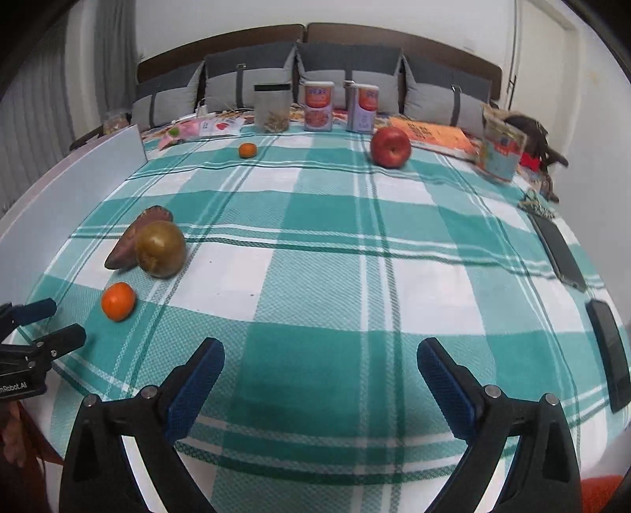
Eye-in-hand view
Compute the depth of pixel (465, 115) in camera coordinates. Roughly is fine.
96 centimeters.
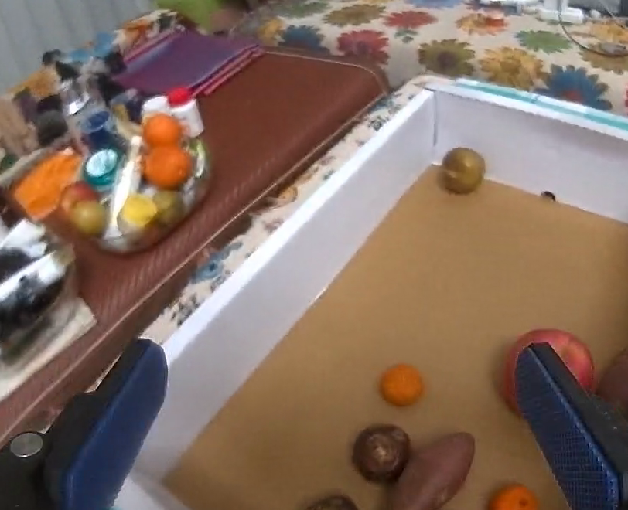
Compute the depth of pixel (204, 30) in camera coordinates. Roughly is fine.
135 centimeters.
